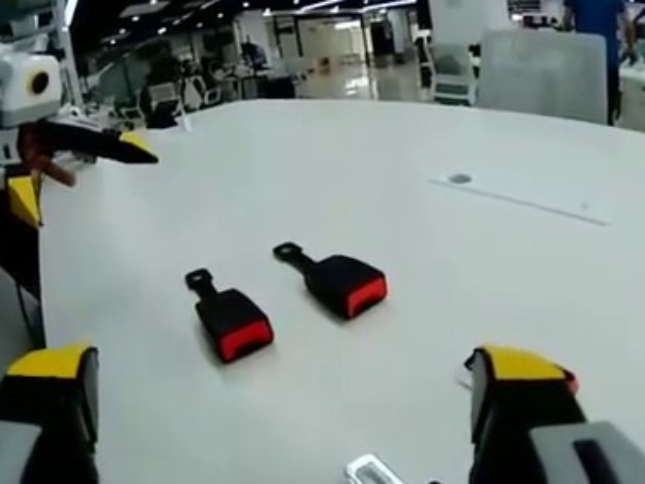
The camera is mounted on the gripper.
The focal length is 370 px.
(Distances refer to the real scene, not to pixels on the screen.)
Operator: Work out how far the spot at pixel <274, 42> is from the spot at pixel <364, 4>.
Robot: Best guess: 161.6 cm.
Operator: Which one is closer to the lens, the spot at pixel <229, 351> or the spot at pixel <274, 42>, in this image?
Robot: The spot at pixel <229, 351> is closer.
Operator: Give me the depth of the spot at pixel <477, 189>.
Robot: That's 51.8 cm.
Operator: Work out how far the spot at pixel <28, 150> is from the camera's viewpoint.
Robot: 26.9 cm.
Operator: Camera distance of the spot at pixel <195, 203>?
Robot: About 59.5 cm from the camera.
